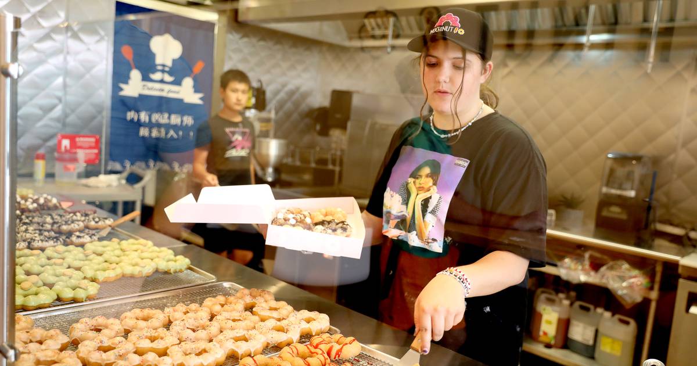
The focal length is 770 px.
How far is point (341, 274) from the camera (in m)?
1.524
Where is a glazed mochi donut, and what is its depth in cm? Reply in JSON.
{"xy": [94, 329], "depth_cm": 130.9}
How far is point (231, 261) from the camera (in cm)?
169.3
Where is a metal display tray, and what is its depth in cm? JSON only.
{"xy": [137, 288], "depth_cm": 151.1}
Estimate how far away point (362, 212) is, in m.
1.398
